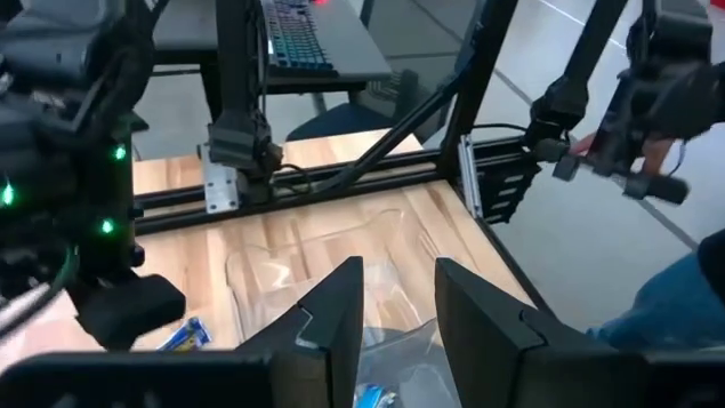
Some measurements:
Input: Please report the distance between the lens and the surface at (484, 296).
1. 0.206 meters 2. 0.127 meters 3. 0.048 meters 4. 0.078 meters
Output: 4.
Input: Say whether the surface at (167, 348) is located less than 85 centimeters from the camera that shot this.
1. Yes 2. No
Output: 1.
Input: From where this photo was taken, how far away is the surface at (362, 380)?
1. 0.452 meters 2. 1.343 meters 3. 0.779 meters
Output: 1.
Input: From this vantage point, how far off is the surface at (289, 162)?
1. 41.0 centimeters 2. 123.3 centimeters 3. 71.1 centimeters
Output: 3.
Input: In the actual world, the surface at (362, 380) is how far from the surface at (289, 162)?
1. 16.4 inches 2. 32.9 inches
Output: 1.
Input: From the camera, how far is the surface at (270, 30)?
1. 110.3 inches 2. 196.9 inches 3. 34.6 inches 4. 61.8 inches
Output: 3.
